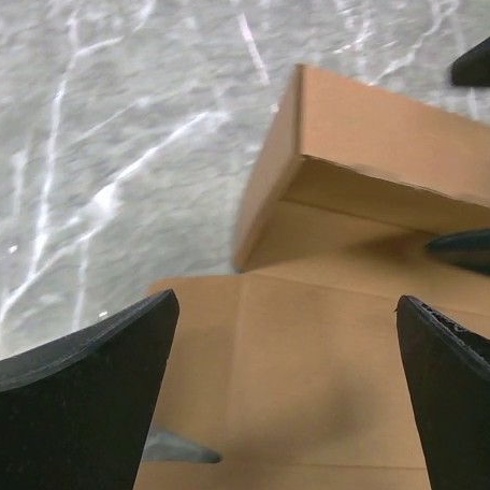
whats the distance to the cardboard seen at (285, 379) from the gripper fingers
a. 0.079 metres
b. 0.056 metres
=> a.
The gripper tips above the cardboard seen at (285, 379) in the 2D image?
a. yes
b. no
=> a.
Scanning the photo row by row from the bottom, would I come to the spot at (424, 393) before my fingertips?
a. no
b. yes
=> b.
